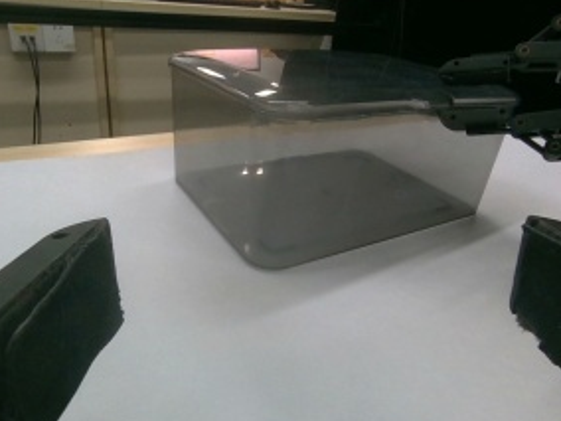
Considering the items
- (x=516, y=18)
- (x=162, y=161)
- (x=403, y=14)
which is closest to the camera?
(x=162, y=161)

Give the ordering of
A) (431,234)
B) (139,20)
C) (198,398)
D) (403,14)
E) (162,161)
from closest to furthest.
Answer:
(198,398) < (431,234) < (162,161) < (139,20) < (403,14)

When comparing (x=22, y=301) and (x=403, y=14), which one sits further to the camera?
(x=403, y=14)

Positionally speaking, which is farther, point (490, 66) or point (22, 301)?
point (490, 66)

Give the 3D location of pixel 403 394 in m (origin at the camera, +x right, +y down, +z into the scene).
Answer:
(0.057, 0.084, 0.198)

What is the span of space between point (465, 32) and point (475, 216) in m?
1.234

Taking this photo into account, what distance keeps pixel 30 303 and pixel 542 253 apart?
9.3 cm

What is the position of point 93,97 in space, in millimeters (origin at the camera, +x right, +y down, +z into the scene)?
(-625, -377, 1414)

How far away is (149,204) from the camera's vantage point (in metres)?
0.328

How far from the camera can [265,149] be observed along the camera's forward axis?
0.231 m

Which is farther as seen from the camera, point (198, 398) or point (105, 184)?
point (105, 184)

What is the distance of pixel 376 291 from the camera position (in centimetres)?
26.2

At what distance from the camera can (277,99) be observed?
23.4 cm

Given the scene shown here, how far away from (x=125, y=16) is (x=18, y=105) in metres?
0.514

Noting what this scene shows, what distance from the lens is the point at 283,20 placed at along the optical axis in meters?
1.281

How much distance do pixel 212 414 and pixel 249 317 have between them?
61 mm

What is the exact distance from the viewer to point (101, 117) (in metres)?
1.459

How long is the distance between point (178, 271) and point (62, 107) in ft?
4.373

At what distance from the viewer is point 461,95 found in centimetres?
27.3

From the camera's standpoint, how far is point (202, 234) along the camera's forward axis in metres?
0.299

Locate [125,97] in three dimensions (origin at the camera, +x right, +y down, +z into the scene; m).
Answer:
(-0.545, -0.395, 1.488)

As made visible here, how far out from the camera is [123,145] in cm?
48.2

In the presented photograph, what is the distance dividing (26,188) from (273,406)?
26.4 centimetres
